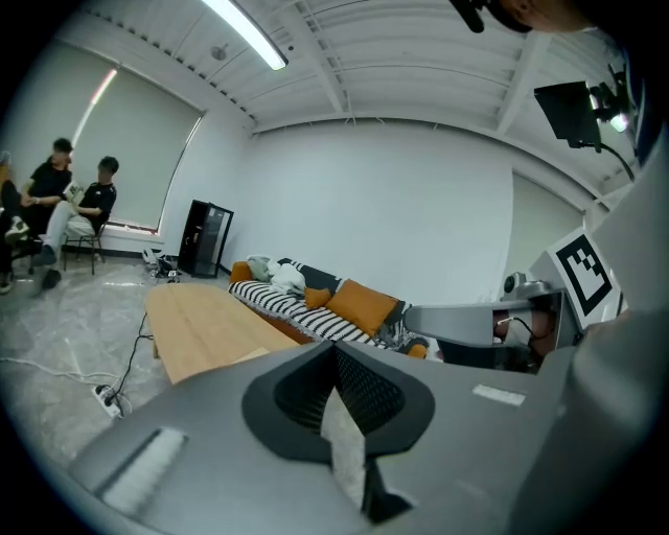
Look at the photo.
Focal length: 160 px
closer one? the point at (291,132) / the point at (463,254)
the point at (463,254)
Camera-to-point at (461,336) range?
8 cm
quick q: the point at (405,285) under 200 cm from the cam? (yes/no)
yes
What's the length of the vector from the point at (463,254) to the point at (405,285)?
64 cm
